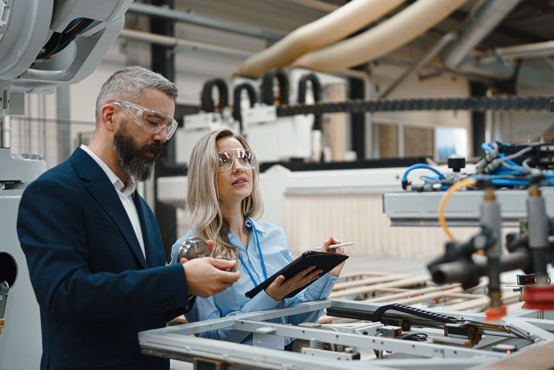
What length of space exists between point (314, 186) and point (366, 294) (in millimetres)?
2759

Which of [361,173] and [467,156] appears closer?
[361,173]

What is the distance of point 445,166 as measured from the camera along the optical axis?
5.35 m

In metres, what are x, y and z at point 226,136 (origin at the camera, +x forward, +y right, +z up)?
(2.03, -0.19, 0.18)

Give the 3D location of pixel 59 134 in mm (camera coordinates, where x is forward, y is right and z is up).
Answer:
(6828, -2713, 634)

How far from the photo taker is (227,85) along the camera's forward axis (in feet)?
28.2

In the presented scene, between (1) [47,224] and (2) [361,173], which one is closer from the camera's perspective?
(1) [47,224]

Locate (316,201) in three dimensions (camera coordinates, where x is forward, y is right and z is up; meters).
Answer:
(6.27, 0.45, -0.19)

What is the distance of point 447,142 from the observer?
45.8 feet

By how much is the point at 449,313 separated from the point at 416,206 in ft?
2.27

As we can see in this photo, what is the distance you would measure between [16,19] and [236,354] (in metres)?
1.26

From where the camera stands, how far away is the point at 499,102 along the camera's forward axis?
6.06 metres

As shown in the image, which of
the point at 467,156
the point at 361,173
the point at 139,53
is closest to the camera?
the point at 361,173

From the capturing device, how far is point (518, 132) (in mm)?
13820

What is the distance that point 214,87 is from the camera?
33.7 feet

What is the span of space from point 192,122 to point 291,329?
6.08m

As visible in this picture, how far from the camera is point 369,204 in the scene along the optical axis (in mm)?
5848

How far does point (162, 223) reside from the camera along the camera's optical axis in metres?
7.80

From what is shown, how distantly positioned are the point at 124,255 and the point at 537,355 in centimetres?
100

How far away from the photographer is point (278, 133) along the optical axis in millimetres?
6672

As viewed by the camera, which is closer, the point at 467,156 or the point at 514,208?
the point at 514,208

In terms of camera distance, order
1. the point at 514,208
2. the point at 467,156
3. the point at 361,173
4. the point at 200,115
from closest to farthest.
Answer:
the point at 514,208, the point at 361,173, the point at 200,115, the point at 467,156

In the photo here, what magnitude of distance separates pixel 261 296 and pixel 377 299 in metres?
1.43
